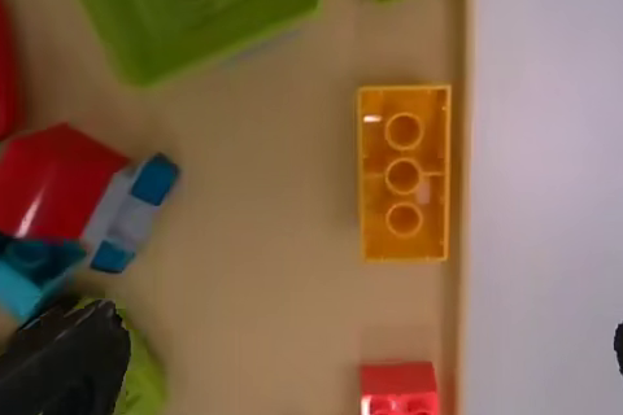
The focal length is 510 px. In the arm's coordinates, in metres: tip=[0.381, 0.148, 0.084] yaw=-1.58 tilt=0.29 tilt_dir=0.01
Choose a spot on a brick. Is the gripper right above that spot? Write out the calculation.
Brick: pixel (405, 174)
Spot straight below the gripper: (369, 204)
Offset right in the image ≈ 0.013 m
Offset up in the image ≈ 0.011 m
Image right, in the arm's axes = (cos(yaw), sin(yaw)) = (cos(-1.58), sin(-1.58)) = (-0.009, -1.000)
Image up, in the arm's axes = (-sin(yaw), cos(yaw)) = (1.000, -0.009)
Move = offset right × image right + offset up × image up = 0.013 × (-0.009, -1.000) + 0.011 × (1.000, -0.009) = (0.011, -0.013) m
New position = tip + move = (0.381, 0.148) + (0.011, -0.013) = (0.392, 0.135) m
Distance to move = √(0.011² + (-0.013)²) = 0.017 m
Lined up (within 0.02 m)? 0.017 < 0.02, so yes
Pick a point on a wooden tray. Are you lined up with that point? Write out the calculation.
Wooden tray: pixel (264, 247)
Spot straight below the gripper: (369, 204)
Offset right in the image ≈ -0.043 m
Offset up in the image ≈ -0.024 m
Image right, in the arm's axes = (cos(yaw), sin(yaw)) = (cos(-1.58), sin(-1.58)) = (-0.009, -1.000)
Image up, in the arm's axes = (-sin(yaw), cos(yaw)) = (1.000, -0.009)
Move = offset right × image right + offset up × image up = -0.043 × (-0.009, -1.000) + (-0.024) × (1.000, -0.009) = (-0.024, 0.043) m
New position = tip + move = (0.381, 0.148) + (-0.024, 0.043) = (0.357, 0.191) m
Distance to move = √((-0.024)² + 0.043²) = 0.049 m
Lined up (within 0.02 m)? 0.049 ≥ 0.02, so no
